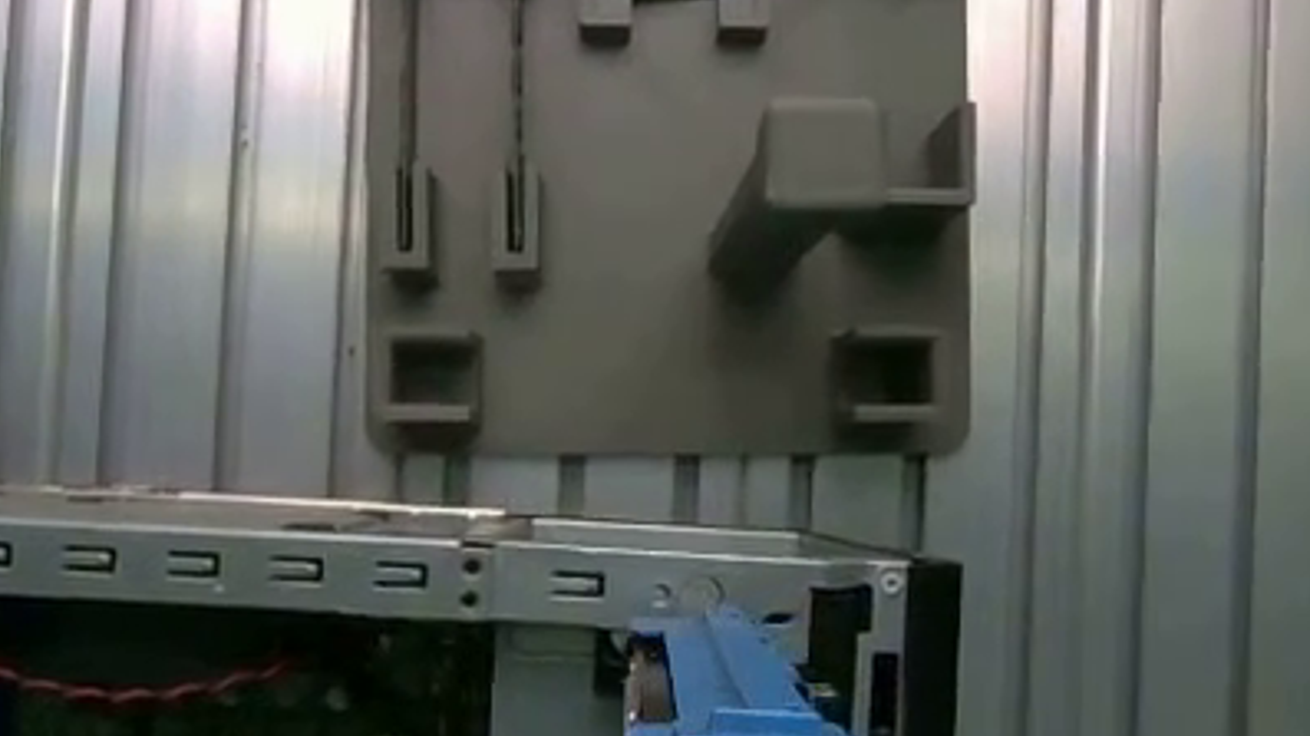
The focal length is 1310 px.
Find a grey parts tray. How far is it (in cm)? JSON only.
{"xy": [668, 120], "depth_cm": 44.7}
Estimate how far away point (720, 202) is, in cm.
44.7
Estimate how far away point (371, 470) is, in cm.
44.5
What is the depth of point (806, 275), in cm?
44.8
